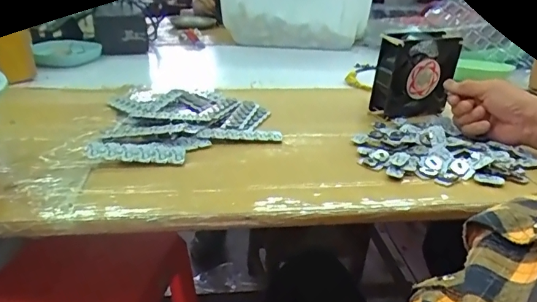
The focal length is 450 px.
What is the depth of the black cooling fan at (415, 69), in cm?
65.2
